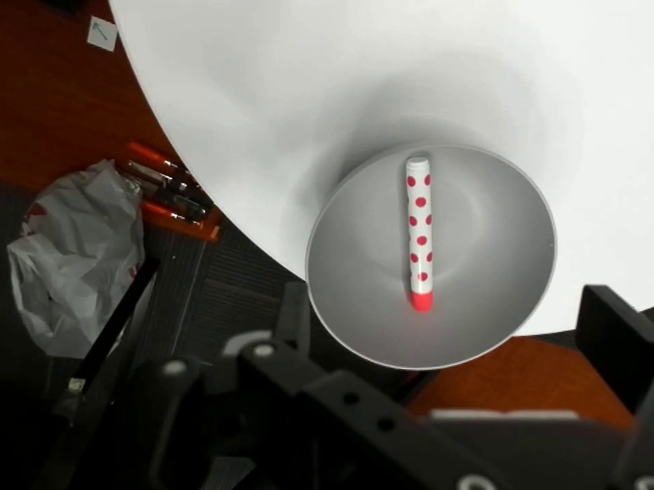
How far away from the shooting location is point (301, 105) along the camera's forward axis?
0.347 m

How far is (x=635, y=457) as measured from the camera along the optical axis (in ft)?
0.237

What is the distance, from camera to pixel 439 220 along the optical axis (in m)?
0.389

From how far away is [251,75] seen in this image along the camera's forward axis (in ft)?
1.103

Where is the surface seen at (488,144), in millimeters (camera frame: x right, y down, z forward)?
(121, -75, 370)

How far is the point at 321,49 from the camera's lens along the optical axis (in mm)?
333

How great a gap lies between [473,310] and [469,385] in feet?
3.721

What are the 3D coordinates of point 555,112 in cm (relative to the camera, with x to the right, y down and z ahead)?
(16.8, -9.8, 36.1)

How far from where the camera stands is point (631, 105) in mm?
360

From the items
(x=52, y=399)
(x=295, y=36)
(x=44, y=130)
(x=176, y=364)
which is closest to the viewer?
(x=176, y=364)

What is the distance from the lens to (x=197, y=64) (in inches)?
12.99

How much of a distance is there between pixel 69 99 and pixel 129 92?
0.400 ft

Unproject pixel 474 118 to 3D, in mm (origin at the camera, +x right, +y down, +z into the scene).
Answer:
(108, -93, 360)

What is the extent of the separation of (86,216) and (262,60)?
0.770 m

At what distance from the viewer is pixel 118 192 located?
106.4 centimetres

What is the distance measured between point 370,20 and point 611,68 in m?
0.175

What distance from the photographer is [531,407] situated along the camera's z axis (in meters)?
1.470

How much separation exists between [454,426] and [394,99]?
295mm

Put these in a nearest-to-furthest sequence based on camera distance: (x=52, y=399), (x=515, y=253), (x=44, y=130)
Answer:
(x=515, y=253), (x=44, y=130), (x=52, y=399)

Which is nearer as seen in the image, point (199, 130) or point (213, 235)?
point (199, 130)

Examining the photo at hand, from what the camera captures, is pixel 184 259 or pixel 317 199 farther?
pixel 184 259

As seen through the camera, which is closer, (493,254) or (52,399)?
(493,254)

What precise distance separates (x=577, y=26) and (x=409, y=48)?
11.6cm
